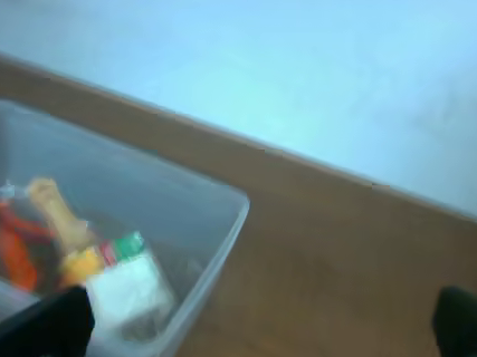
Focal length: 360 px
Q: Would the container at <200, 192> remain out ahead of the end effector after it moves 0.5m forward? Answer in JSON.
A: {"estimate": false}
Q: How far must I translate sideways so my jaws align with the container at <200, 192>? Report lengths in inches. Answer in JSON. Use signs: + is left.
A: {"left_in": 2.5}
